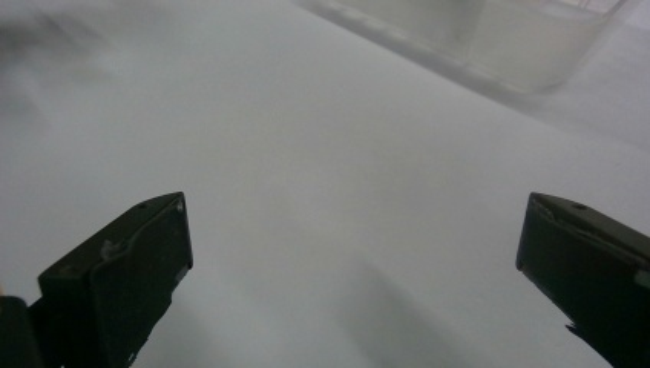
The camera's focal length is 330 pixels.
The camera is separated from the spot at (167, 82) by 25.6 centimetres.
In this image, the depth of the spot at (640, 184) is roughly 17.6 centimetres.
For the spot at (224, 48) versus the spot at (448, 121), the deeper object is the spot at (224, 48).
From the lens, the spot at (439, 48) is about 25.0 centimetres away.
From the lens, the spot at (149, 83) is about 25.6 centimetres away.
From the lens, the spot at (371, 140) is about 20.6 centimetres away.
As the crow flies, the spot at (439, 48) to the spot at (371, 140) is 10.4 centimetres.
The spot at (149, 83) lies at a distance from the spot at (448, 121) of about 22.2 centimetres.
